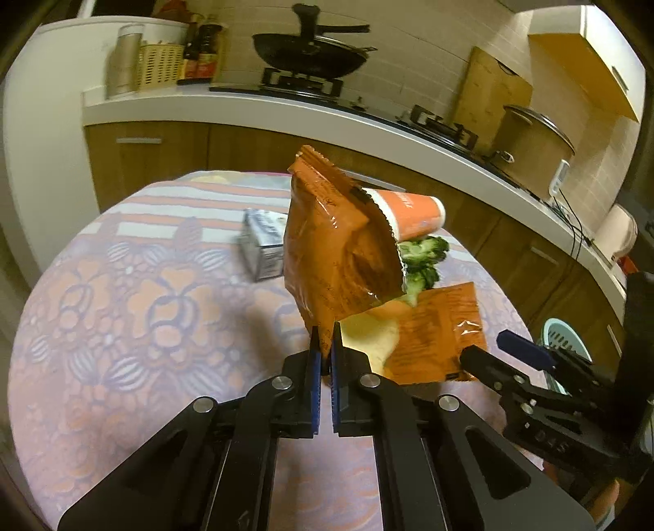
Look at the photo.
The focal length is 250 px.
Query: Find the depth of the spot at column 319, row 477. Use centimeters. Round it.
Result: 11 centimeters.
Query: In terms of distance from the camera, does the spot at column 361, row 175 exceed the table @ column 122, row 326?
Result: Yes.
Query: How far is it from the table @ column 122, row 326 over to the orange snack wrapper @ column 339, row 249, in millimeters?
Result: 166 millimeters.
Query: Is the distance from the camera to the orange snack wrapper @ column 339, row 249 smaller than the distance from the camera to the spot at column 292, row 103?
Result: Yes.
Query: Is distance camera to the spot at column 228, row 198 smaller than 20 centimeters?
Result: No.
